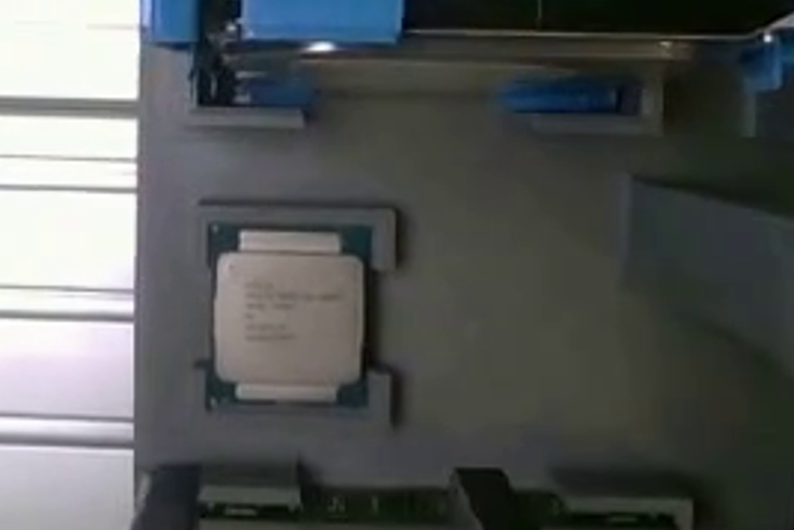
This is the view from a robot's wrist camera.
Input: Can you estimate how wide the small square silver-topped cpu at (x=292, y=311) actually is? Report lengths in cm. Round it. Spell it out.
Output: four centimetres
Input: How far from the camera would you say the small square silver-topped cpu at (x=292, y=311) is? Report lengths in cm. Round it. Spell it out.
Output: thirty-three centimetres
